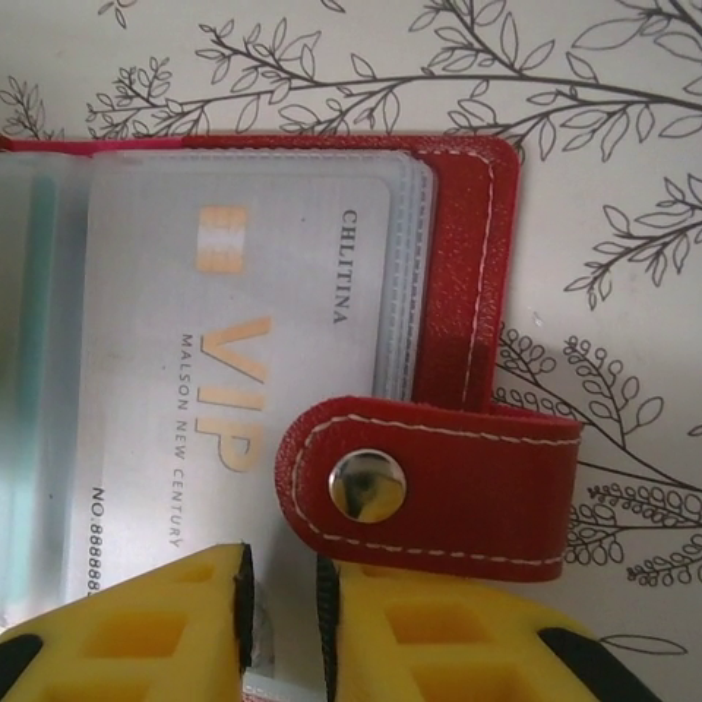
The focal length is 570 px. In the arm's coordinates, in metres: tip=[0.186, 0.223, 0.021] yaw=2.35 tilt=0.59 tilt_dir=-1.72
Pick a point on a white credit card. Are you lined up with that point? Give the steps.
White credit card: at (233, 366)
Spot straight below the gripper: (289, 565)
Error right in the picture ~ -0.009 m
Error up in the picture ~ 0.032 m
Picture right, in the arm's axes = (cos(yaw), sin(yaw)) = (cos(2.35), sin(2.35)) = (-0.703, 0.711)
Picture up, in the arm's axes = (-sin(yaw), cos(yaw)) = (-0.711, -0.703)
Move = error right * picture right + error up * picture up = -0.009 * (-0.703, 0.711) + 0.032 * (-0.711, -0.703) = (-0.016, -0.029) m
Target = tip + move = (0.186, 0.223) + (-0.016, -0.029) = (0.170, 0.194) m
Length of the move = sqrt((-0.016)**2 + (-0.029)**2) = 0.033 m
Lined up (within 0.02 m)? 0.033 >= 0.02, so no
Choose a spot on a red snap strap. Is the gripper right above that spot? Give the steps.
Red snap strap: at (436, 490)
Spot straight below the gripper: (289, 565)
Error right in the picture ~ 0.025 m
Error up in the picture ~ 0.017 m
Picture right, in the arm's axes = (cos(yaw), sin(yaw)) = (cos(2.35), sin(2.35)) = (-0.703, 0.711)
Picture up, in the arm's axes = (-sin(yaw), cos(yaw)) = (-0.711, -0.703)
Move = error right * picture right + error up * picture up = 0.025 * (-0.703, 0.711) + 0.017 * (-0.711, -0.703) = (-0.030, 0.006) m
Target = tip + move = (0.186, 0.223) + (-0.030, 0.006) = (0.156, 0.229) m
Length of the move = sqrt((-0.030)**2 + 0.006**2) = 0.031 m
Lined up (within 0.02 m)? 0.031 >= 0.02, so no
